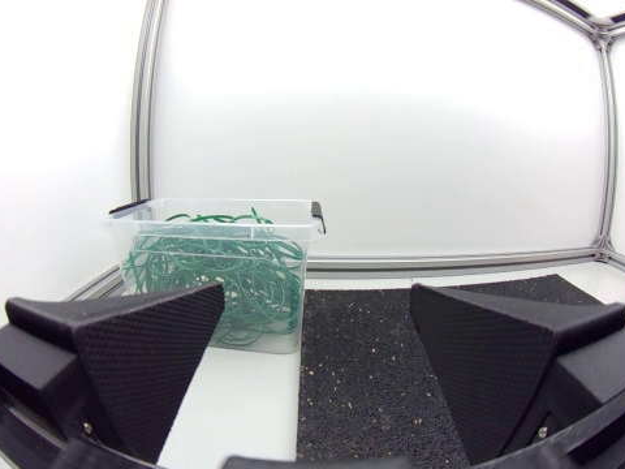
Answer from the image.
distance from camera to the bin at <218, 272>? Measure in inches. Digits only.
=> 12.6
What depth does the camera see pixel <366, 450> at? Measure in inches. Digits only.
=> 8.0
Say which is more distant from the camera: pixel <349, 381> or pixel <291, 9>.
=> pixel <291, 9>
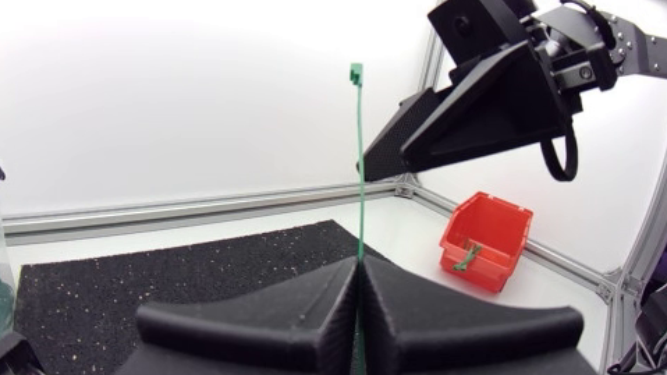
distance from camera to pixel <492, 273>? Measure in inches. Digits only.
=> 18.7
What depth does the camera see pixel <532, 67> at? Measure in inches. Digits only.
=> 4.9
Say which is more distant from the camera: pixel <346, 6> or pixel <153, 220>.
=> pixel <346, 6>
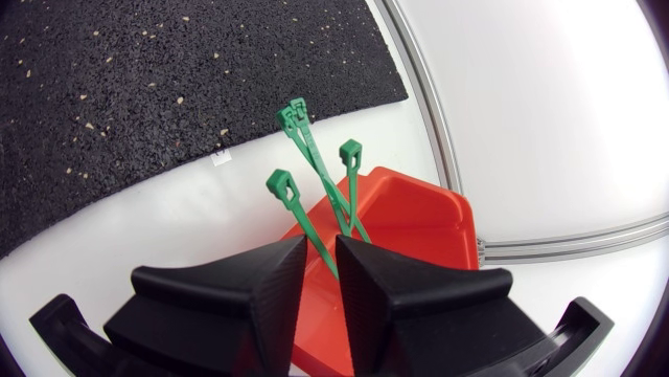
distance from camera to the red box at <408, 230>? Measure in inches. Digits only.
=> 7.3
What depth does the camera see pixel <235, 38> at? Measure in inches. Digits only.
=> 6.3
Say which is more distant from the camera: pixel <309, 226> or pixel <520, 155>.
=> pixel <520, 155>
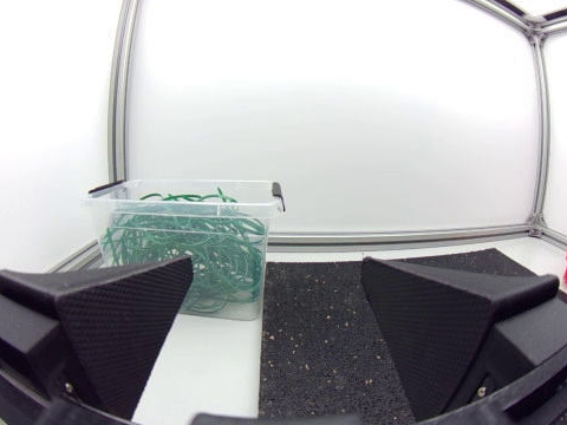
distance from camera to the bin at <219, 250>? Measure in inches. Digits only.
=> 12.6
What depth does the camera see pixel <308, 257> at? Measure in inches. Digits only.
=> 23.1
Say which is more distant from the camera: pixel <129, 246> or pixel <284, 136>.
=> pixel <284, 136>
